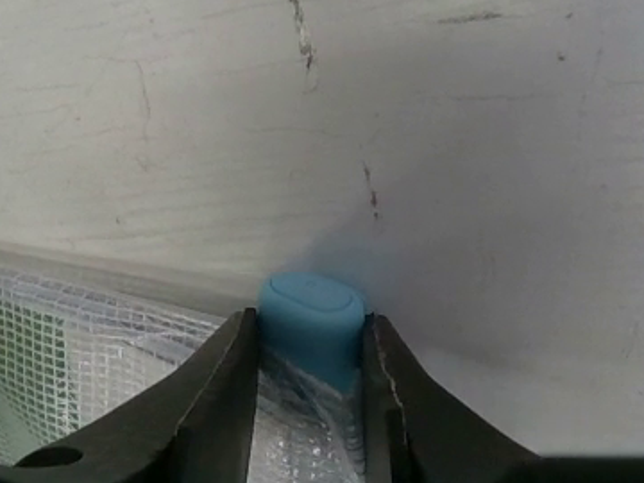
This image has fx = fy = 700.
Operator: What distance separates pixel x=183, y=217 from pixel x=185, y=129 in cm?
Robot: 2
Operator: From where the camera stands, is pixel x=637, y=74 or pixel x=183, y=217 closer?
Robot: pixel x=637, y=74
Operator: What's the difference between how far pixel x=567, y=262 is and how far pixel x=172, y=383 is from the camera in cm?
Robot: 3
